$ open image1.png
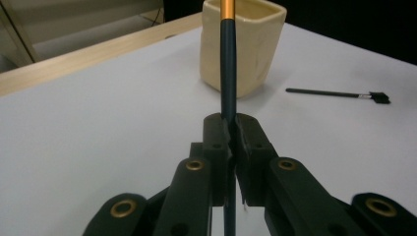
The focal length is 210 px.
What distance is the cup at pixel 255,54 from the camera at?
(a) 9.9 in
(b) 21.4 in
a
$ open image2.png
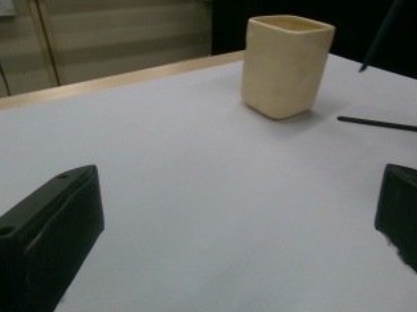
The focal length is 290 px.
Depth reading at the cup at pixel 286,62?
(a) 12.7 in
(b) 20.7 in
a
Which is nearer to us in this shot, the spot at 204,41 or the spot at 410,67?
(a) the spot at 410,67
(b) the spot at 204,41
a
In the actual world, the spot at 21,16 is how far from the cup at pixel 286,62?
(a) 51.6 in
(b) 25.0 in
a
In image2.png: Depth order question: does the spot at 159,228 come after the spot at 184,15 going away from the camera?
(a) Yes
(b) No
b
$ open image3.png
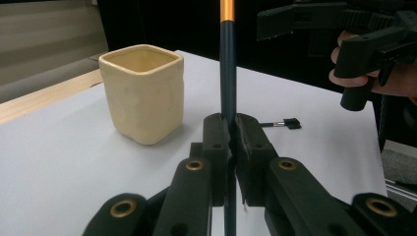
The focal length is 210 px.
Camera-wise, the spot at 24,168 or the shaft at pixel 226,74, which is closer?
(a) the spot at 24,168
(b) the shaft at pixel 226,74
b
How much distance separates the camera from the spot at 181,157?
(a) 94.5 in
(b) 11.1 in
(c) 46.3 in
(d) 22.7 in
b
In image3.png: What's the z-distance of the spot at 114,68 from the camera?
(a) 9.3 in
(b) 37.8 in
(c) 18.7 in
a
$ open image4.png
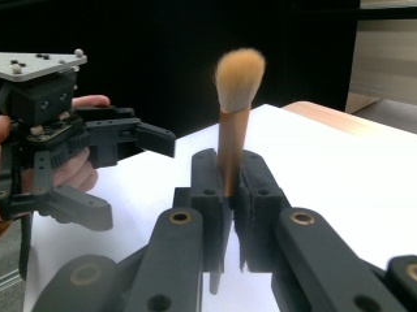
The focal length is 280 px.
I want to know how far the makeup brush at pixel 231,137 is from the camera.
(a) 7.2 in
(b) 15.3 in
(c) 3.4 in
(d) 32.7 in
c
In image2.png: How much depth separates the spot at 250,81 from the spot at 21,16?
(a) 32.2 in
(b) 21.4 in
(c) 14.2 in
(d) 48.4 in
a
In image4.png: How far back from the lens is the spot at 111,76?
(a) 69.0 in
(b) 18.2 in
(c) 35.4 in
c
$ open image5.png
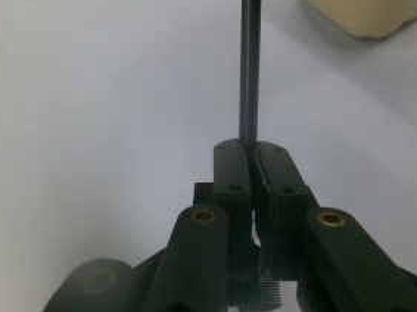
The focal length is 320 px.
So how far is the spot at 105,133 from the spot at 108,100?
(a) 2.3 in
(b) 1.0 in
b
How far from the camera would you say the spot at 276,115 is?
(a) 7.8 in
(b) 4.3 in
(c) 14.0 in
a
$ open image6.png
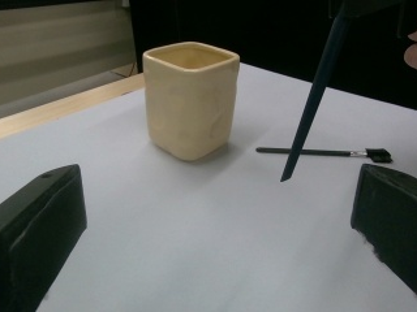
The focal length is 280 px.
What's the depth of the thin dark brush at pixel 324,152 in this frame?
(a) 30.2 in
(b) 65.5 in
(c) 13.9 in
c
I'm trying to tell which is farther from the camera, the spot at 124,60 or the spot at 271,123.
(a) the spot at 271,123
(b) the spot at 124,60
b
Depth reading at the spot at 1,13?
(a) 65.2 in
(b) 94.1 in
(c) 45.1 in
c
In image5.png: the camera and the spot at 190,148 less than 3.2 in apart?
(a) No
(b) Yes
a
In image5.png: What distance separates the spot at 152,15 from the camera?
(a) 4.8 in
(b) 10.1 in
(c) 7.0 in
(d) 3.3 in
b
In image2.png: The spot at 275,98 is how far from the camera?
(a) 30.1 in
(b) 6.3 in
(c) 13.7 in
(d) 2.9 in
c
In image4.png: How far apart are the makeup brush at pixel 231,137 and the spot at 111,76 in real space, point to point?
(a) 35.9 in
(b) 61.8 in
a
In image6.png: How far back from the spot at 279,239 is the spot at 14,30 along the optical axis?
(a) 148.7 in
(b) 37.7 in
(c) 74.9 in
b
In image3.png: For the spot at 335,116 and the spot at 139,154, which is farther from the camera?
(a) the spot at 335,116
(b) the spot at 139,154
a
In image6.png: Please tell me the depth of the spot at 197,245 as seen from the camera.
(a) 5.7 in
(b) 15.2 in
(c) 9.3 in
c
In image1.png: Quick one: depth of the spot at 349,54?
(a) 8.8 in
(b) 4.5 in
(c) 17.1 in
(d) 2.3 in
c
